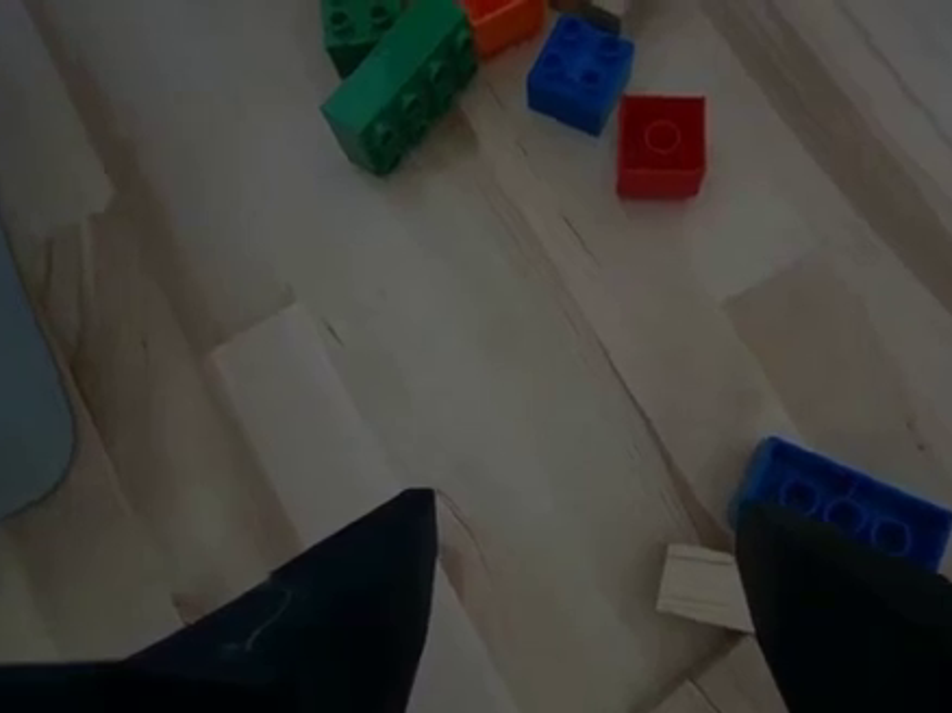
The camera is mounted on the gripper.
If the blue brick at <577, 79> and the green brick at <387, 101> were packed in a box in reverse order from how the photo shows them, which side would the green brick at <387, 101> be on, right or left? right
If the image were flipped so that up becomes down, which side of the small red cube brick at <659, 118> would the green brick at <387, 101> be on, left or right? left
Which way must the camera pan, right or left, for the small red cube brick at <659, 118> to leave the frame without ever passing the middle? left
